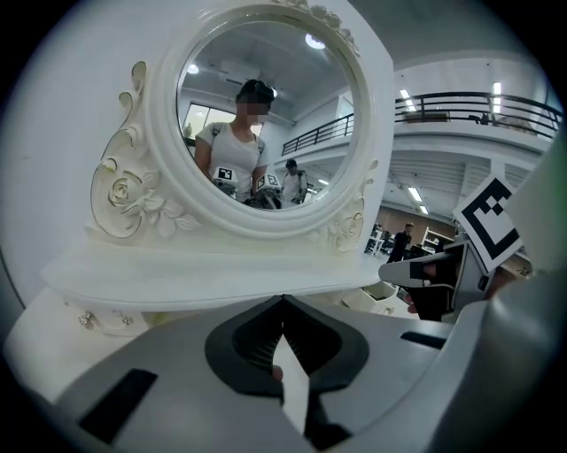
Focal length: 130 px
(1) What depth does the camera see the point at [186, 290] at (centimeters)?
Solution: 13.6 cm.
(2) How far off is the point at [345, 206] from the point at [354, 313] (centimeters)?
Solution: 32.9 cm.
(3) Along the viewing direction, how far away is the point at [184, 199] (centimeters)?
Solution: 18.2 cm.
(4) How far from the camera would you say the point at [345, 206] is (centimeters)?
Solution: 34.6 cm.
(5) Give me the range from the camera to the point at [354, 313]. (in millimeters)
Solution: 66 mm.
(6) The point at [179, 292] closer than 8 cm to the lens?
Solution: No.
